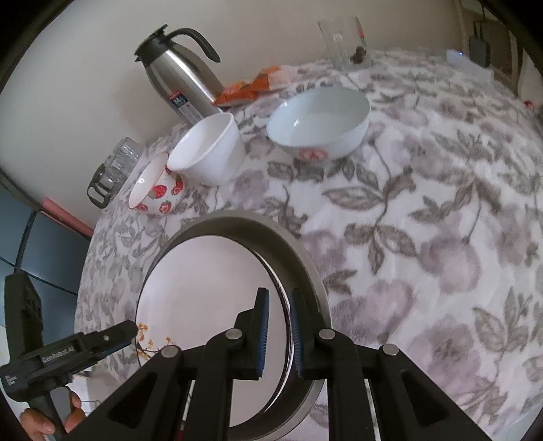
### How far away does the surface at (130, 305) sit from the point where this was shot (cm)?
27.7 centimetres

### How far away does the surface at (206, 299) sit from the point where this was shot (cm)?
17.0 centimetres

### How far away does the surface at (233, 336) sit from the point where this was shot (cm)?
7.6 centimetres

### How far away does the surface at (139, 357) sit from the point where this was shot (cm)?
16.8 centimetres

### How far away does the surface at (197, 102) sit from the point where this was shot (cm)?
35.5 centimetres

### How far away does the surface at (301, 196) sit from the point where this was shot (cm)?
21.4 centimetres

